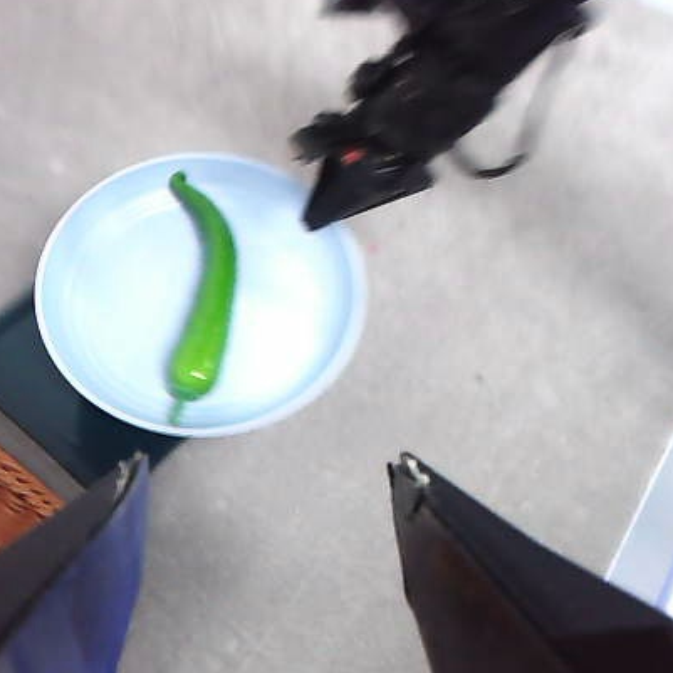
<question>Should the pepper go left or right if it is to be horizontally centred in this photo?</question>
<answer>right</answer>
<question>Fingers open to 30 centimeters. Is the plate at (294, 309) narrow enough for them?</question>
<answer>Yes.</answer>
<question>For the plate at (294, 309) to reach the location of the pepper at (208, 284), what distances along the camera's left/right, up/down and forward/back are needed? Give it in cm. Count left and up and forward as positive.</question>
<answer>(5.1, 1.5, -1.3)</answer>
